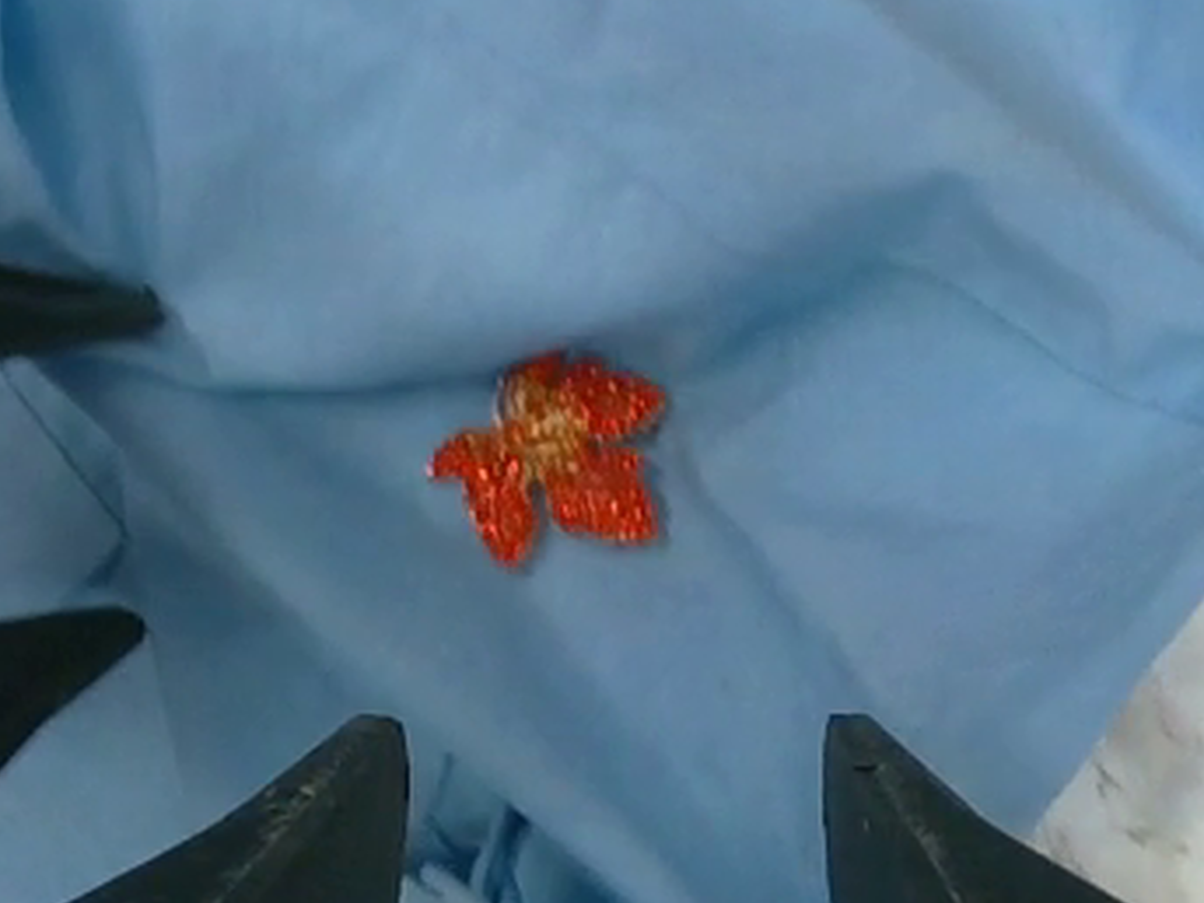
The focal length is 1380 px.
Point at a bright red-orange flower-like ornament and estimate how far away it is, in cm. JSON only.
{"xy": [568, 411], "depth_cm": 27.0}
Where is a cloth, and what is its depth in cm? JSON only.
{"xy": [817, 71], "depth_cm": 23.1}
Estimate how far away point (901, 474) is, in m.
0.257
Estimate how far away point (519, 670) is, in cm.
27.8
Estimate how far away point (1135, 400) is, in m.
0.241
